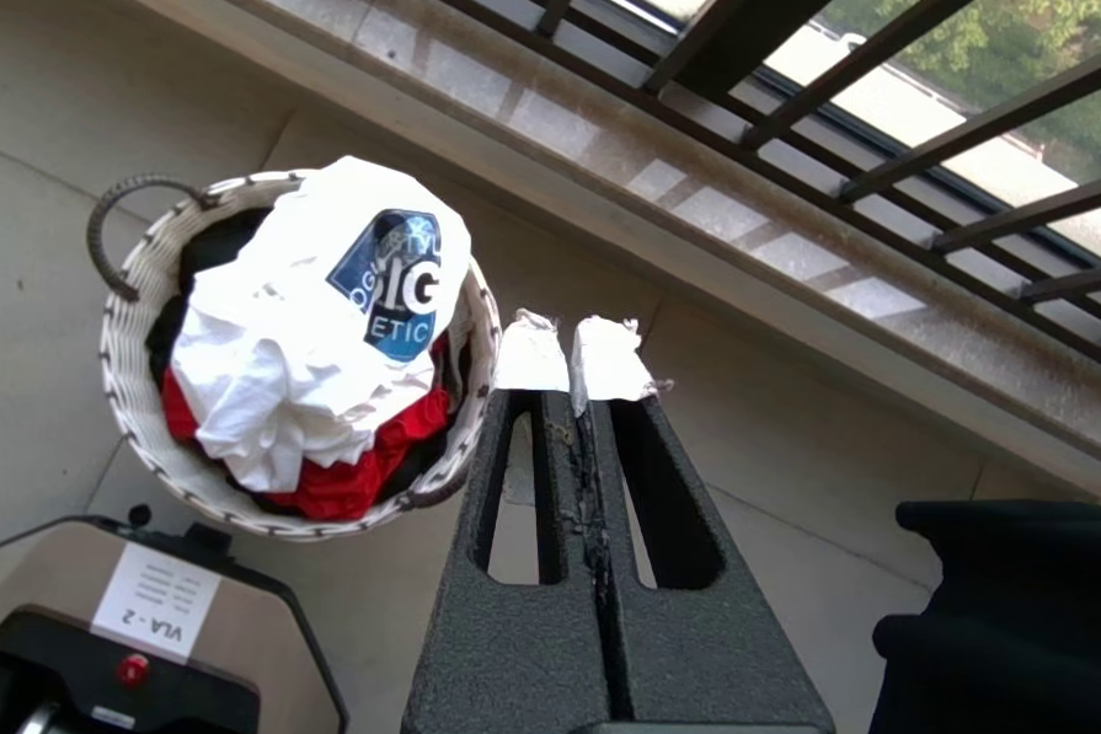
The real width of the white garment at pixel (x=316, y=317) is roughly 21 cm.
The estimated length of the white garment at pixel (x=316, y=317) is 31 cm.
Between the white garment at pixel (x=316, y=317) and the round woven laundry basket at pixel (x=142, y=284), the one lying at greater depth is the round woven laundry basket.
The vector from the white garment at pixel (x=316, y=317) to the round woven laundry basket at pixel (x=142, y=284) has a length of 25 cm.
